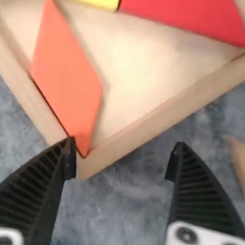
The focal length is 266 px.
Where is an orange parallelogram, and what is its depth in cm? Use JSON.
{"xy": [67, 75], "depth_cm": 12.7}
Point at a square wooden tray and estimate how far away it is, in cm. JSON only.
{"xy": [183, 105], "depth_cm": 13.2}
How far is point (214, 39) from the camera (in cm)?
13.3
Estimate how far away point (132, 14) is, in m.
0.13
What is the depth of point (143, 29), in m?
0.13
